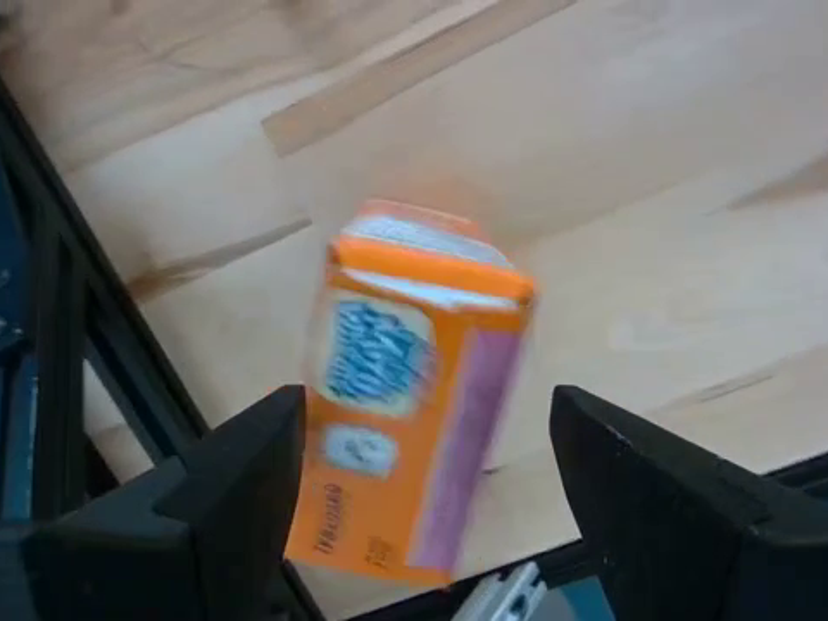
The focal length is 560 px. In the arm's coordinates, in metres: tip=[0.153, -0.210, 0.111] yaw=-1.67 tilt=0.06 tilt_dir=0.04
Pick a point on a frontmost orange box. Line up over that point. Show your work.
Frontmost orange box: pixel (425, 302)
Spot straight below the gripper: (433, 391)
Error right in the image ≈ -0.002 m
Error up in the image ≈ 0.020 m
Image right, in the arm's axes = (cos(yaw), sin(yaw)) = (cos(-1.67), sin(-1.67)) = (-0.099, -0.995)
Image up, in the arm's axes = (-sin(yaw), cos(yaw)) = (0.995, -0.099)
Move = error right · image right + error up · image up = -0.002 · (-0.099, -0.995) + 0.020 · (0.995, -0.099) = (0.020, 0.000) m
Target = tip + move = (0.153, -0.210) + (0.020, 0.000) = (0.173, -0.210) m
Distance to move = √(0.020² + 0.000²) = 0.02000 m
Already lined up (within 0.02 m)? 0.02000 ≥ 0.02, so no
